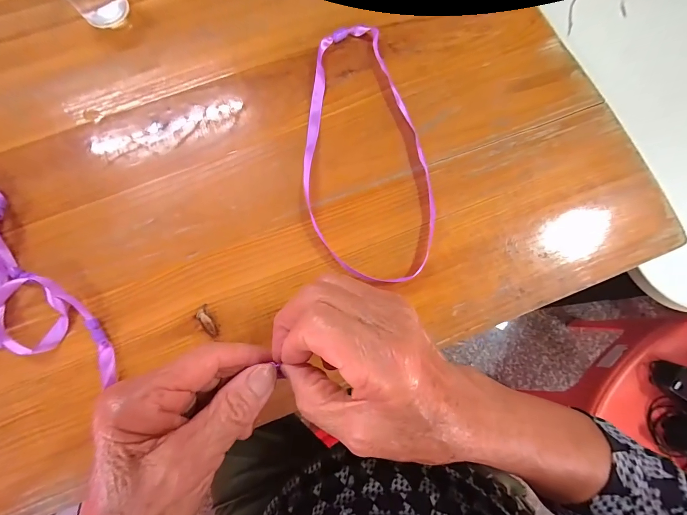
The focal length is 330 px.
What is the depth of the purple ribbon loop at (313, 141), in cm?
29.0
